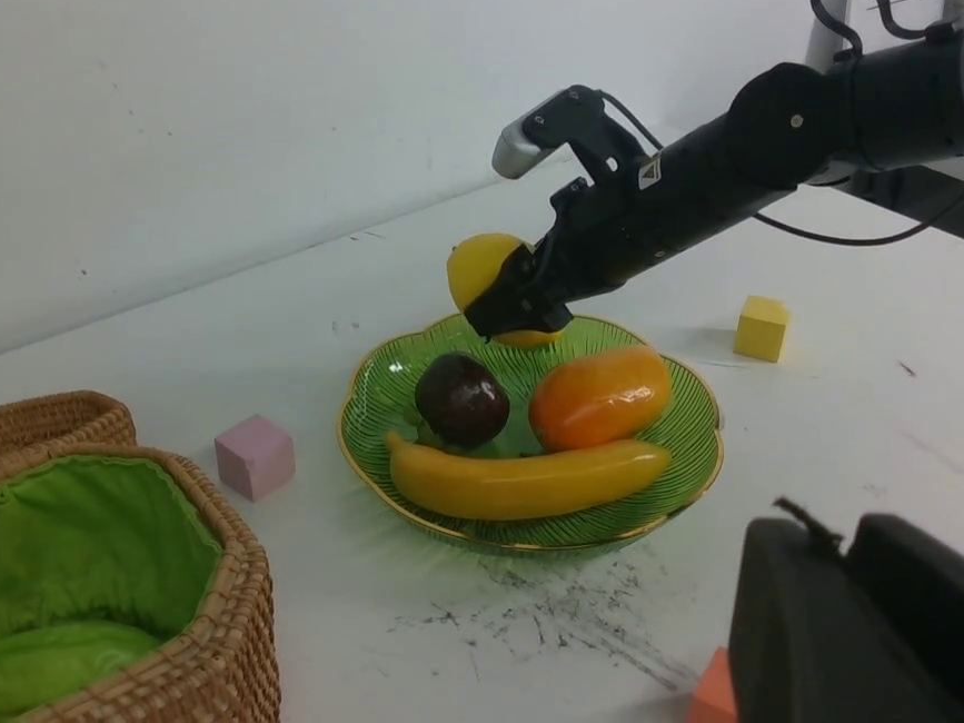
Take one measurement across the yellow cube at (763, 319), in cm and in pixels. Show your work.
Real size ≈ 4.7 cm
Opposite edges: (755, 357), (769, 298)
Apparent size = √((769 − 755)² + (357 − 298)²) = 61 px
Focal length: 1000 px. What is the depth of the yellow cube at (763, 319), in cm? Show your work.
Distance from the camera = focal length × real size / apparent size = 1000 × 4.7 / 61 = 77.0 cm
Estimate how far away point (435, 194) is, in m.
1.01
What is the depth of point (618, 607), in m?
0.58
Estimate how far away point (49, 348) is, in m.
0.78
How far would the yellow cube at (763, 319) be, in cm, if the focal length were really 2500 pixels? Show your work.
Distance from the camera = focal length × real size / apparent size = 2500 × 4.7 / 61 = 192.6 cm
